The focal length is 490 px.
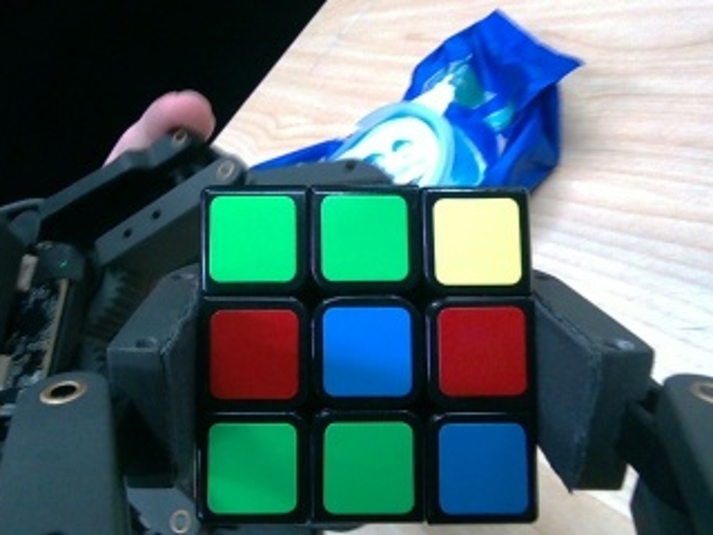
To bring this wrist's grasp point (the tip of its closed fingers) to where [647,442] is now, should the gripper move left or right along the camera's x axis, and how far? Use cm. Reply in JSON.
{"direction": "right", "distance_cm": 3.9}

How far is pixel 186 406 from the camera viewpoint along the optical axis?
75mm

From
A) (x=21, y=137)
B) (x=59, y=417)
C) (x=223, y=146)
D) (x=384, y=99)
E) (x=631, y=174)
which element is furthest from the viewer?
(x=21, y=137)

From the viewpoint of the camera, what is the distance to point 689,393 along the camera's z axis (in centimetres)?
6.7

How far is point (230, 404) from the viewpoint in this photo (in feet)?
0.27

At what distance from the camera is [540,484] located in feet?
0.60

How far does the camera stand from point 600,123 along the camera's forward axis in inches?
9.75

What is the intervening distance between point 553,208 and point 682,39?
0.349ft

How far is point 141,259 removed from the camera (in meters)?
0.13

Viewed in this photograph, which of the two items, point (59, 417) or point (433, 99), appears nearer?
point (59, 417)

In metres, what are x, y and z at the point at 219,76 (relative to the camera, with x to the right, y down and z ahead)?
(-0.237, -0.329, 0.815)

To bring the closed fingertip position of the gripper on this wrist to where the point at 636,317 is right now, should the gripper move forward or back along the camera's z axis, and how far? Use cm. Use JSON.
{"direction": "forward", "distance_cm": 8.1}

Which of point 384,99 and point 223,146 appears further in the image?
point 223,146

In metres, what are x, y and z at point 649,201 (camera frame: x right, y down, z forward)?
(0.123, -0.028, 0.214)

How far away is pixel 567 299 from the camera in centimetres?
8.8

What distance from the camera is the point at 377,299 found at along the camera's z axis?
0.09 m

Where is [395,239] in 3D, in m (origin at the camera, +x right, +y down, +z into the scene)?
(0.007, -0.005, 0.089)

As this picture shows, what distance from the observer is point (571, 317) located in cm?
8.1

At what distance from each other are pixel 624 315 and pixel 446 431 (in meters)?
0.14

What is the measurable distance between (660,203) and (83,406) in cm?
22.6

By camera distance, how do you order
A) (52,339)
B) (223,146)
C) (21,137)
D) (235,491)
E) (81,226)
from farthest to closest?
(21,137) → (223,146) → (81,226) → (52,339) → (235,491)

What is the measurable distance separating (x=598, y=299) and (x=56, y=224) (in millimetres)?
199

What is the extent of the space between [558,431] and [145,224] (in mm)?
112

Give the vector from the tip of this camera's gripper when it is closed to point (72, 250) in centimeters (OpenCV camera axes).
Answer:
(-7.6, -1.3, 1.2)

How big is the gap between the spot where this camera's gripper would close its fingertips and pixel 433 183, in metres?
0.16

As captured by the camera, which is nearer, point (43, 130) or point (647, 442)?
point (647, 442)

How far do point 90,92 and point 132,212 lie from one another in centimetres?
67.1
